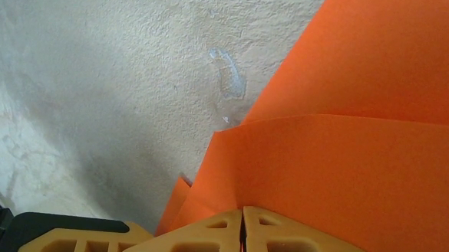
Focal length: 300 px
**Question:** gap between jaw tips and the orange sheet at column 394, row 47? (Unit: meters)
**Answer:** Estimated at 0.066 meters.

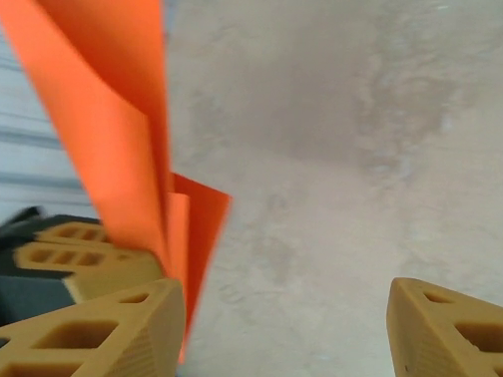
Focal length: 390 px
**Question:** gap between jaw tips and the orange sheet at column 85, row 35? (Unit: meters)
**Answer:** Estimated at 0.139 meters.

